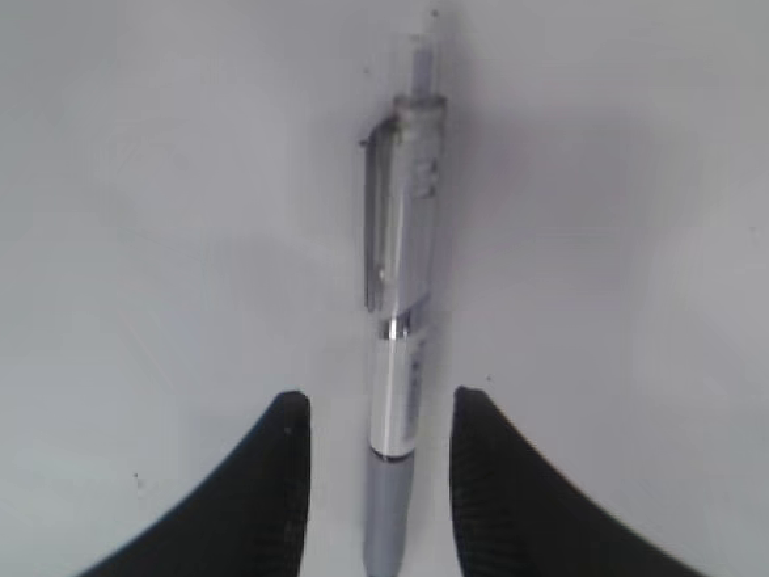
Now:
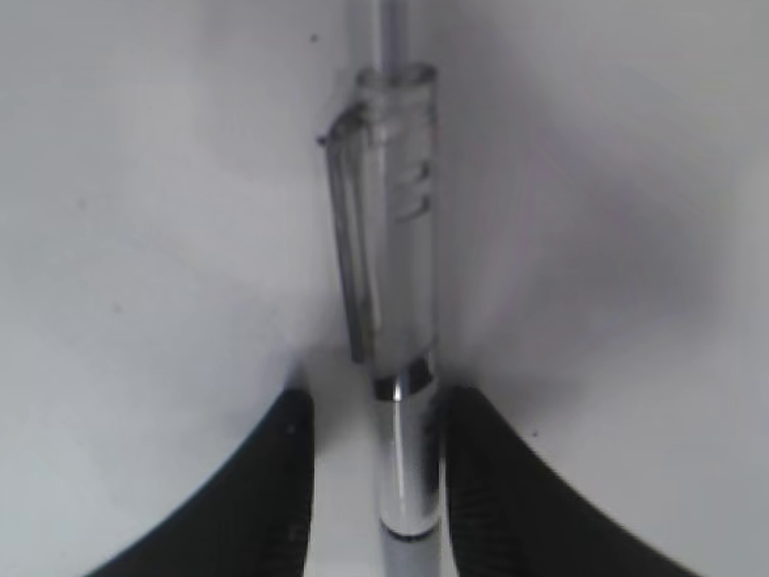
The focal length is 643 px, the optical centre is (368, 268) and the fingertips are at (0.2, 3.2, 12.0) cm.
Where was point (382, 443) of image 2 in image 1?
[377, 378]
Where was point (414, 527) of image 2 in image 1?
[395, 449]
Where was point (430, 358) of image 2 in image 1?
[421, 310]
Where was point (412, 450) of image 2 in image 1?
[400, 382]
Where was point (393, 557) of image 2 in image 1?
[375, 476]
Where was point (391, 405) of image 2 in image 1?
[388, 344]
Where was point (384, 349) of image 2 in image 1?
[389, 299]
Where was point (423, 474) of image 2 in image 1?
[407, 403]
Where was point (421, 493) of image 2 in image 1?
[403, 419]
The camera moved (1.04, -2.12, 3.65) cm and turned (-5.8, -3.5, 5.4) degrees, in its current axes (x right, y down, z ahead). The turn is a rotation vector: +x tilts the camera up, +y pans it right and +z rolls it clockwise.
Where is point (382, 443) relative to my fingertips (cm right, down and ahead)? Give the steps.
Match in image 1: (377, 378)
Lens distortion: small
Corrected for the turn = (377, 378) rotated by (5.8, 3.5, -5.4) degrees = (423, 309)
Shift in y = 309 − 443 = -134 px
Pixels from centre = 309 − 268 = 41 px
Depth = (focal length × move down − pixels from centre × move ahead) / shift = (643 × (-2.12) − 41 × 3.65) / (-134) = (-1363.16 − 149.65) / (-134) = -1512.81 / (-134) = 11.3 cm
Right of the camera = (x − centre x) × depth / focal length = (382 − 368) × 11.3 / 643 = 0.2 cm
Down from the camera = (y − centre y) × depth / focal length = (443 − 268) × 11.3 / 643 = 3.1 cm
From the fingertips = (right, down, depth) − fingertips = (0.2, 3.1, 11.3) − (0.2, 3.2, 12.0) = (0.0, -0.1, -0.7) cm
Would the fingertips close on that exact spot? yes
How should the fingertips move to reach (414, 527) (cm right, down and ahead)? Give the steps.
Match in image 1: (395, 449)
Lens distortion: small
Corrected for the turn = (395, 449) rotated by (5.8, 3.5, -5.4) degrees = (447, 376)
Shift in y = 376 − 527 = -151 px
Pixels from centre = 376 − 268 = 108 px
Depth = (focal length × move down − pixels from centre × move ahead) / shift = (643 × (-2.12) − 108 × 3.65) / (-151) = (-1363.16 − 394.2) / (-151) = -1757.36 / (-151) = 11.6 cm
Right of the camera = (x − centre x) × depth / focal length = (414 − 368) × 11.6 / 643 = 0.8 cm
Down from the camera = (y − centre y) × depth / focal length = (527 − 268) × 11.6 / 643 = 4.7 cm
From the fingertips = (right, down, depth) − fingertips = (0.8, 4.7, 11.6) − (0.2, 3.2, 12.0) = (0.6, 1.5, -0.4) cm
Would the fingertips close on that exact spot? maybe
